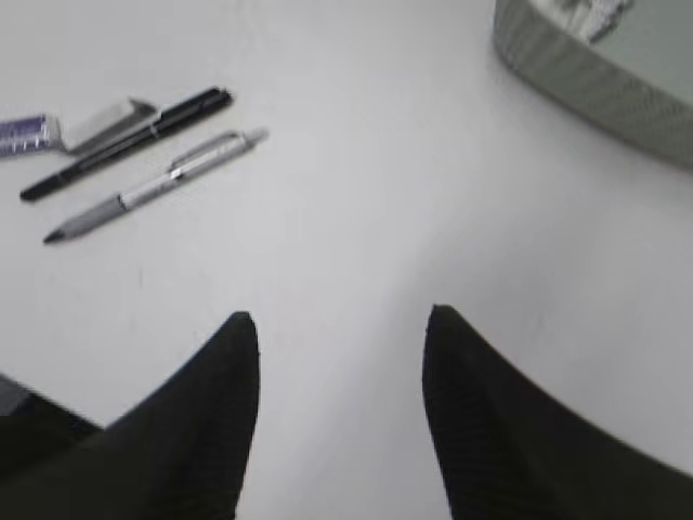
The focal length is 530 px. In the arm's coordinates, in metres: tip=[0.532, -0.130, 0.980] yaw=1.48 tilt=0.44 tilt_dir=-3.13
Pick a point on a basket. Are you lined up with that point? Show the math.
Basket: pixel (585, 76)
Spot straight below the gripper: (353, 286)
Gap right in the image ≈ 0.109 m
Gap up in the image ≈ 0.102 m
Image right, in the arm's axes = (cos(yaw), sin(yaw)) = (cos(1.48), sin(1.48)) = (0.091, 0.996)
Image up, in the arm's axes = (-sin(yaw), cos(yaw)) = (-0.996, 0.091)
Move = gap right × image right + gap up × image up = 0.109 × (0.091, 0.996) + 0.102 × (-0.996, 0.091) = (-0.092, 0.118) m
New position = tip + move = (0.532, -0.130) + (-0.092, 0.118) = (0.440, -0.012) m
Distance to move = √((-0.092)² + 0.118²) = 0.150 m
Lined up (within 0.02 m)? 0.150 ≥ 0.02, so no
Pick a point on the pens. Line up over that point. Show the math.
Pens: pixel (153, 190)
Spot straight below the gripper: (353, 286)
Gap right in the image ≈ -0.118 m
Gap up in the image ≈ 0.058 m
Image right, in the arm's axes = (cos(yaw), sin(yaw)) = (cos(1.48), sin(1.48)) = (0.091, 0.996)
Image up, in the arm's axes = (-sin(yaw), cos(yaw)) = (-0.996, 0.091)
Move = gap right × image right + gap up × image up = -0.118 × (0.091, 0.996) + 0.058 × (-0.996, 0.091) = (-0.069, -0.112) m
New position = tip + move = (0.532, -0.130) + (-0.069, -0.112) = (0.463, -0.242) m
Distance to move = √((-0.069)² + (-0.112)²) = 0.132 m
Lined up to begin with (within 0.02 m)? 0.132 ≥ 0.02, so no
